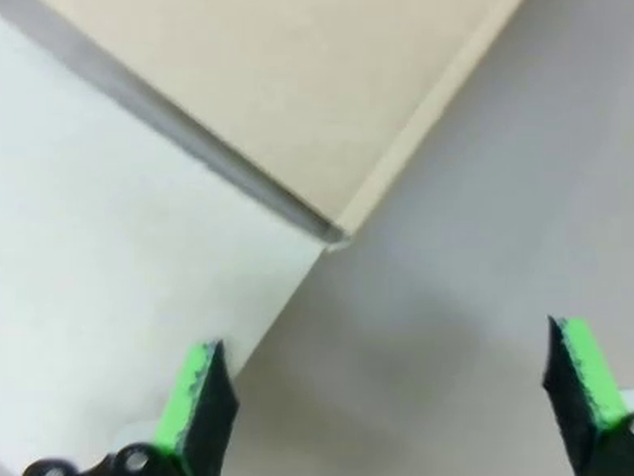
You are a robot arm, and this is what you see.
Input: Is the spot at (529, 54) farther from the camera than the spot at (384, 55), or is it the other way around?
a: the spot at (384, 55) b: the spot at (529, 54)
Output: b
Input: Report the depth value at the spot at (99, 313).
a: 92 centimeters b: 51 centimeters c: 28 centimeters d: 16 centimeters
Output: d
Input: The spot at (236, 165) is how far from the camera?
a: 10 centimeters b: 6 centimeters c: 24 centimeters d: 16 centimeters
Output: d
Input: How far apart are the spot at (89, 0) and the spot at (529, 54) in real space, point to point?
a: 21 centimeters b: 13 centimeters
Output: a
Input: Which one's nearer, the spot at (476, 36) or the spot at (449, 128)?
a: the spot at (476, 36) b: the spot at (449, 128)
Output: a
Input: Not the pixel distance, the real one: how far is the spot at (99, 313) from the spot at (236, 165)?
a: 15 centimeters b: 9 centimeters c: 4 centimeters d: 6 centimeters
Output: d
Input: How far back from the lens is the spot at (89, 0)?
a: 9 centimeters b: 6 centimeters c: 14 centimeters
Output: c
